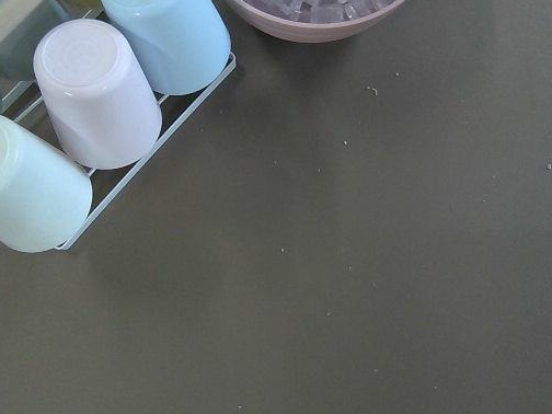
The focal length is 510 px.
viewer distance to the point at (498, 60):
0.47 meters
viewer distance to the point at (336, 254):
0.44 meters
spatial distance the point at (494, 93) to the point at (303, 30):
0.20 meters
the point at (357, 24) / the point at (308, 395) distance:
0.30 meters
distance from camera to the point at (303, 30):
0.37 meters
